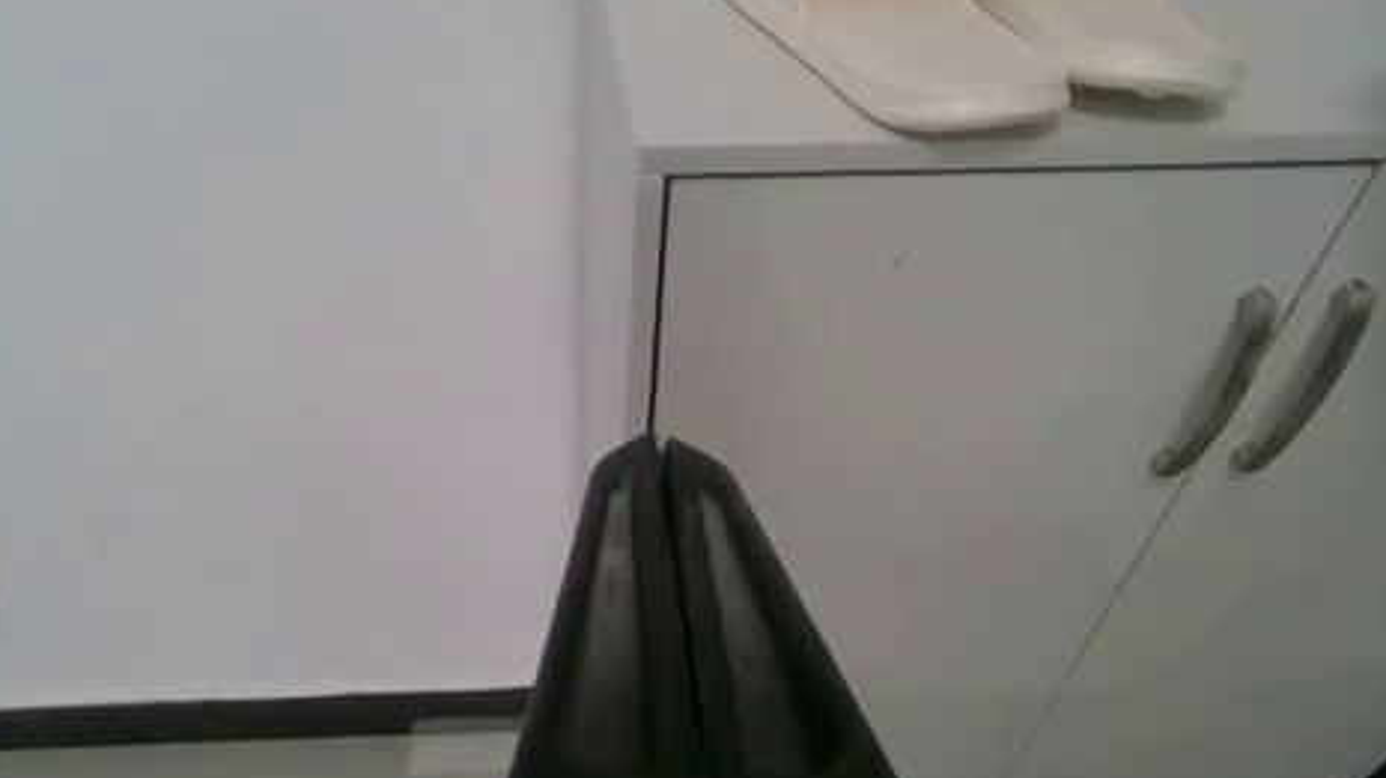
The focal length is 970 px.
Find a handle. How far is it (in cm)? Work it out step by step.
Pixel: (1354, 302)
Edges: (1251, 471), (1368, 288)
Size in pixels = sqrt((1368 - 1251)**2 + (471 - 288)**2) = 217 px
True size ~ 6.3 cm
Distance from the camera = focal length * true size / size in pixels = 970 * 6.3 / 217 = 28.2 cm
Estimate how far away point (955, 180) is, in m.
0.23
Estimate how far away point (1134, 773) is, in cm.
44.5
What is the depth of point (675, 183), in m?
0.22
